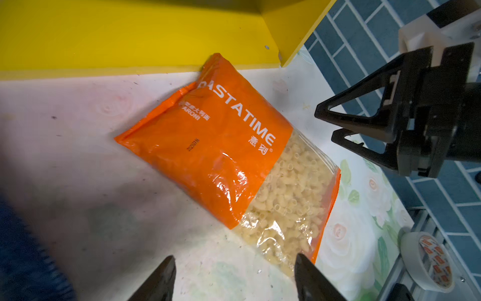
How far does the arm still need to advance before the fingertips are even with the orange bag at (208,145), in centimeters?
Approx. 10.9 centimeters.
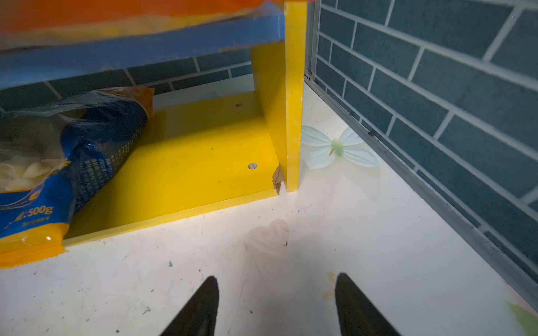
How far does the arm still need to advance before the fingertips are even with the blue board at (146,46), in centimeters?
Approx. 4.8 centimeters.
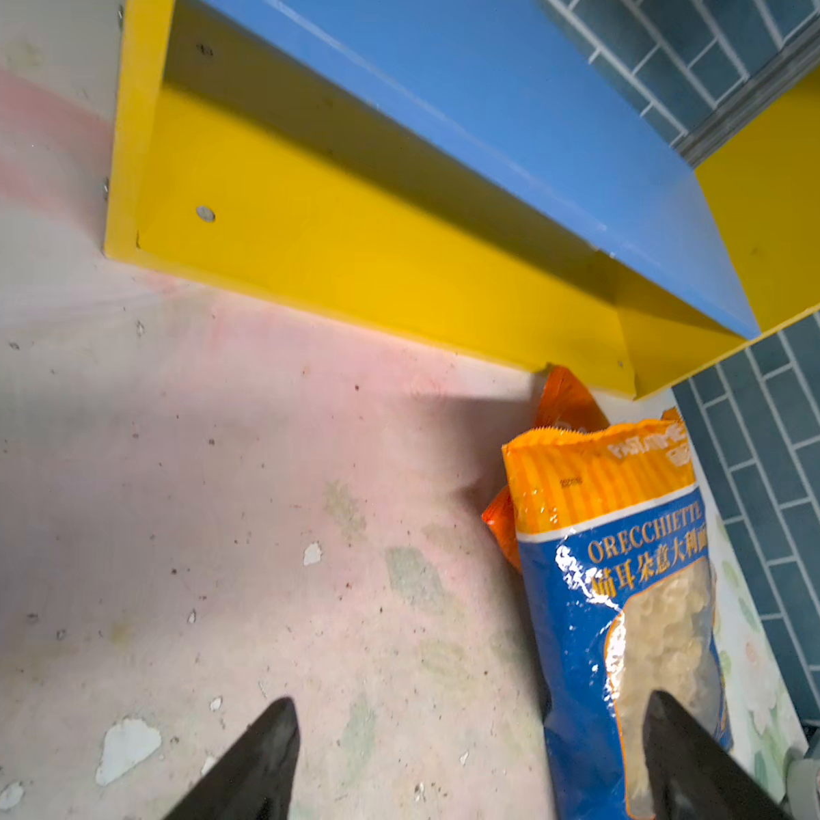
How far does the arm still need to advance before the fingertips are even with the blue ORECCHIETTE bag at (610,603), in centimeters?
Approx. 14.2 centimeters.
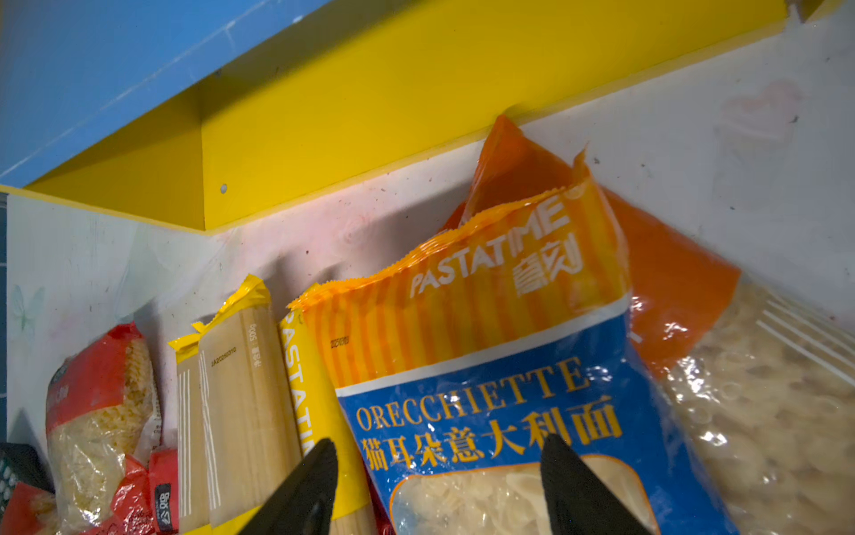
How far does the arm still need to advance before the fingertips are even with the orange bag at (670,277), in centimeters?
Approx. 6.9 centimeters.
